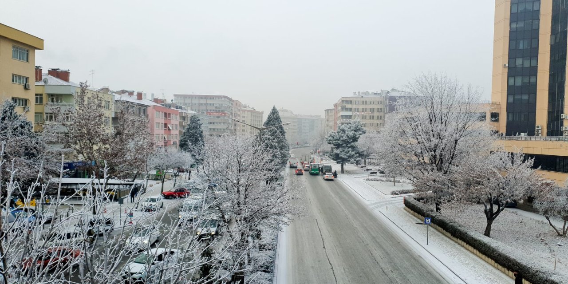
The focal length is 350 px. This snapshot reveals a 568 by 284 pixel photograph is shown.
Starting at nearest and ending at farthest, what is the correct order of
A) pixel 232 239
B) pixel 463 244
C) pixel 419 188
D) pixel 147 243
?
pixel 147 243 → pixel 232 239 → pixel 463 244 → pixel 419 188

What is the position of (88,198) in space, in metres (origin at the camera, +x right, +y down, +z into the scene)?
(-2.98, 0.86, 5.32)

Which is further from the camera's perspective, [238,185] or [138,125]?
[138,125]

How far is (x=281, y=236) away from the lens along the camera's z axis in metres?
20.5

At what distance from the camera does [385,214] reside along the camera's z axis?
26.1m

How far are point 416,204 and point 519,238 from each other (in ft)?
21.3

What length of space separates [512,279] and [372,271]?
5513 mm

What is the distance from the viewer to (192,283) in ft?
18.6

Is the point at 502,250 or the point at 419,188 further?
the point at 419,188

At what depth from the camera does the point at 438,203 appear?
23.3m

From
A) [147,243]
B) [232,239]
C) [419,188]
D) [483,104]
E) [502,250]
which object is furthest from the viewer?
[483,104]

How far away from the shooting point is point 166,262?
534cm

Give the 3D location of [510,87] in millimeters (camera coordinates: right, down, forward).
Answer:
(26359, -6377, 40562)

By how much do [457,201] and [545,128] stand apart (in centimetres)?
2584

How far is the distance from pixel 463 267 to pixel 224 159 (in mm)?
11627

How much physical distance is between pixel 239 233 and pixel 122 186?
24.7 m

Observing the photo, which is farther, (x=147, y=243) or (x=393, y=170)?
(x=393, y=170)

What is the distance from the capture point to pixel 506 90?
40.8m

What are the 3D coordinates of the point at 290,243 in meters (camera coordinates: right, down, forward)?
(0.38, 5.59, 19.23)

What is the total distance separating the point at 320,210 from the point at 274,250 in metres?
11.0

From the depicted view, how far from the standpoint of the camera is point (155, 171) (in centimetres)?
4538

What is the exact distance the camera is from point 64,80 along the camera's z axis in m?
38.5

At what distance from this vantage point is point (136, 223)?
17.8 ft
